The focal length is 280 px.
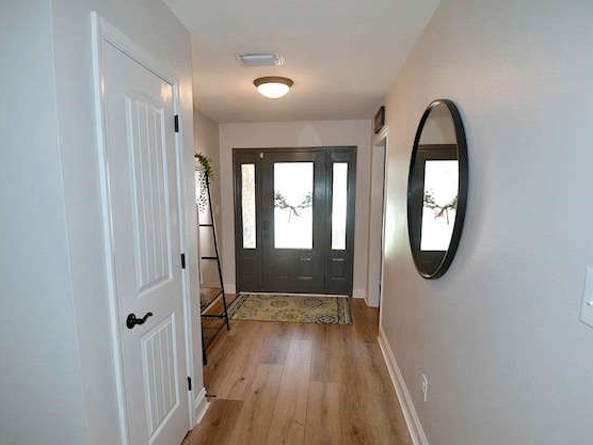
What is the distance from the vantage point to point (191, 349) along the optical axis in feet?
6.07

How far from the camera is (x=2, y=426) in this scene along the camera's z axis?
3.71 feet

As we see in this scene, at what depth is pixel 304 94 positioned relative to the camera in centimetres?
286

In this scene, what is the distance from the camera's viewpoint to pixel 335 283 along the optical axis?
414 centimetres

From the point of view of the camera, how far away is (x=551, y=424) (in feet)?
2.20

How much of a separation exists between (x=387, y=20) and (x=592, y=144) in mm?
1444

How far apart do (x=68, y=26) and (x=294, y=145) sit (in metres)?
3.11

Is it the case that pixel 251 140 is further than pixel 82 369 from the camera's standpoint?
Yes

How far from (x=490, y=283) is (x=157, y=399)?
166 cm

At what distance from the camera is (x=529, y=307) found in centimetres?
75

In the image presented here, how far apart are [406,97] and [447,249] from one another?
1.32 metres

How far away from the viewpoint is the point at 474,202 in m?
1.08

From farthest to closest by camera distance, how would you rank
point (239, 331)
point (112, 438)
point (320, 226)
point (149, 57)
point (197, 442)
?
point (320, 226) > point (239, 331) > point (197, 442) > point (149, 57) > point (112, 438)

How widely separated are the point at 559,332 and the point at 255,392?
2.07 metres

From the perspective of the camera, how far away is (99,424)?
3.66ft

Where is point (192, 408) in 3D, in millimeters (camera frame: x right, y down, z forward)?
(-660, 1192, 1846)

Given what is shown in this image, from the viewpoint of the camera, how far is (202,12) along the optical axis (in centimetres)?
160

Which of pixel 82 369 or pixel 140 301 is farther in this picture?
pixel 140 301

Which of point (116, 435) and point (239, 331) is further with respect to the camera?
point (239, 331)

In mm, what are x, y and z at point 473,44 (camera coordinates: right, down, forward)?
(714, -717, 1090)

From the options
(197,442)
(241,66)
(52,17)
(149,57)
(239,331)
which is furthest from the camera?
(239,331)

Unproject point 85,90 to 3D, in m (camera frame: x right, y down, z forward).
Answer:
(-0.75, -0.47, 1.05)

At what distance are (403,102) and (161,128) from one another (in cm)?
172
